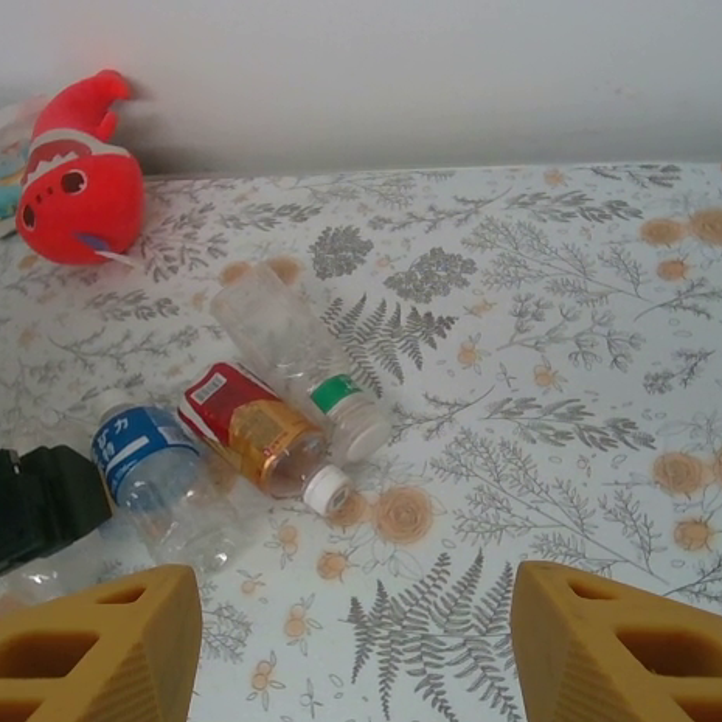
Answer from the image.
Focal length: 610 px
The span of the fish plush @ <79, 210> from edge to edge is 10cm.
